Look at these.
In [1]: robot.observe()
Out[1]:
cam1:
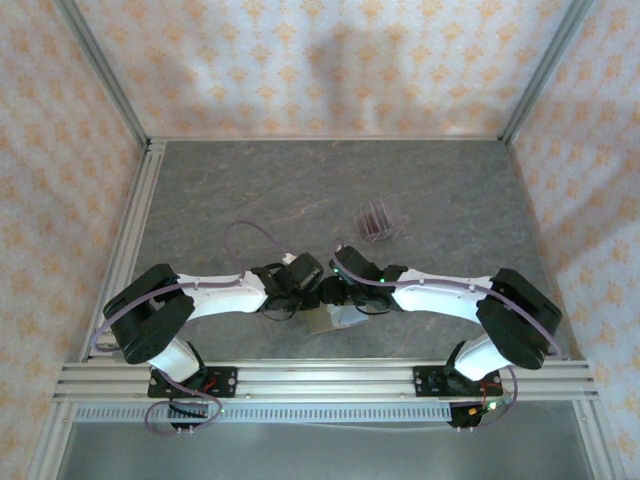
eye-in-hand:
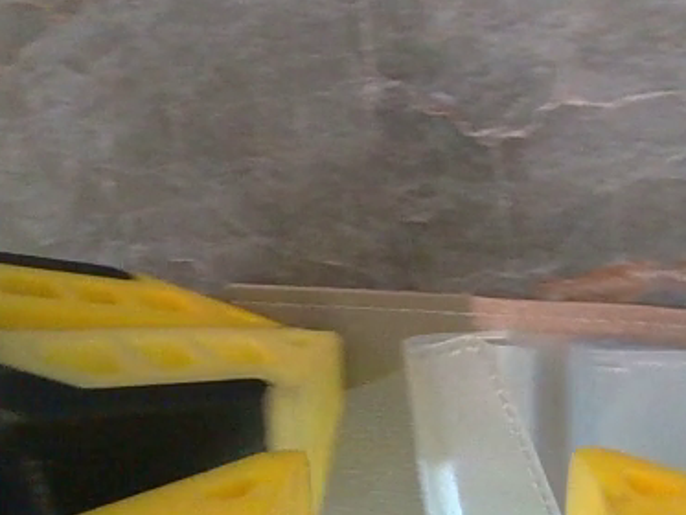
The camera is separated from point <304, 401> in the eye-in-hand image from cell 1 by 11 cm.
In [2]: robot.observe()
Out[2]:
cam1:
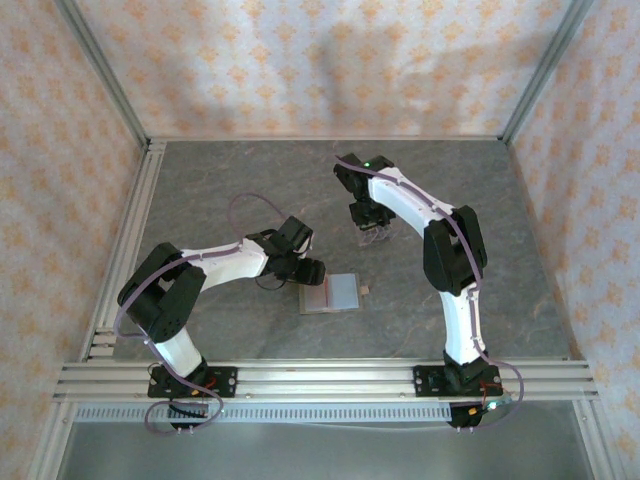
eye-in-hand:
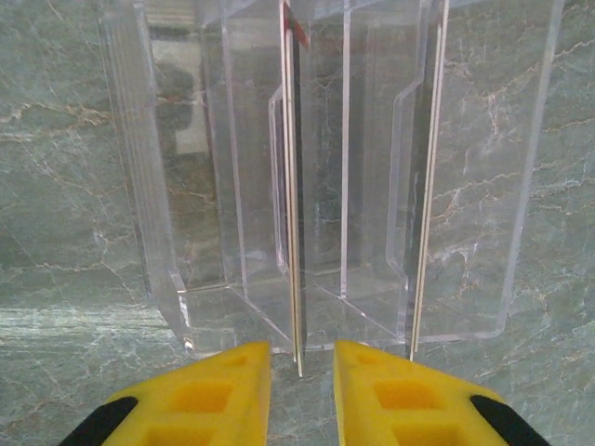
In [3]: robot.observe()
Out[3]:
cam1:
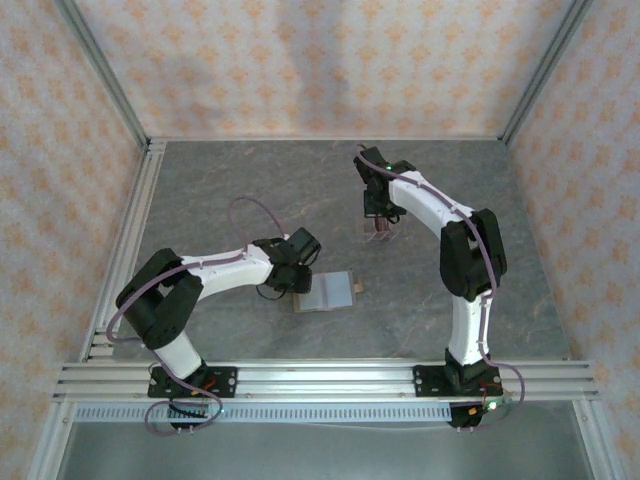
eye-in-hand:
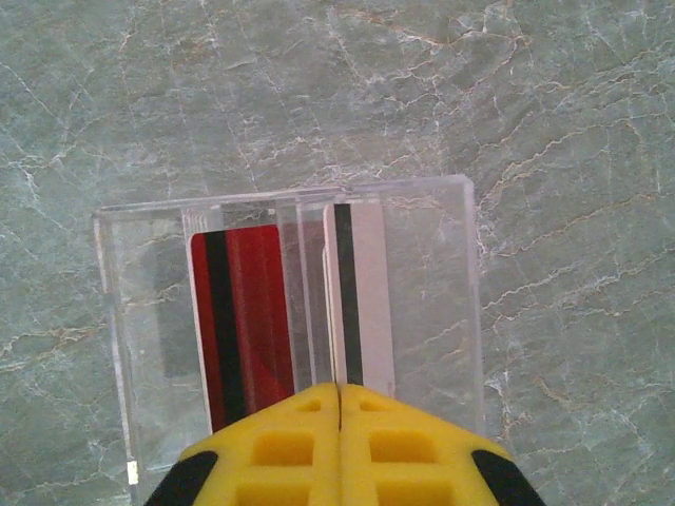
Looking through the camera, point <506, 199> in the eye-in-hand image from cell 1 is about 12 cm away.
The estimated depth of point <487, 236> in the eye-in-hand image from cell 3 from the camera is 18 cm.
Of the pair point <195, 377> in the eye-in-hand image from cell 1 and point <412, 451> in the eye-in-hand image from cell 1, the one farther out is point <412, 451> in the eye-in-hand image from cell 1.
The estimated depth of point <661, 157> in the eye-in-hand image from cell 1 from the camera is 11 cm.
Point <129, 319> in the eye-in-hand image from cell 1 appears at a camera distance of 13 cm.
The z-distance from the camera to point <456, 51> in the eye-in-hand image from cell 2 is 15 cm.
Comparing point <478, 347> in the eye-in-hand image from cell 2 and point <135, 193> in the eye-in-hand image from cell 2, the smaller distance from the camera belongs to point <135, 193> in the eye-in-hand image from cell 2.
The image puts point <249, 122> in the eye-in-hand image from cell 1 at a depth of 15 cm.
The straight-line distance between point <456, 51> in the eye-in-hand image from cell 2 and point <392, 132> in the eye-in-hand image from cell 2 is 4 cm.
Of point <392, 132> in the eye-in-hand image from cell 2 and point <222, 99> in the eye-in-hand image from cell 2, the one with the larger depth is point <392, 132> in the eye-in-hand image from cell 2.
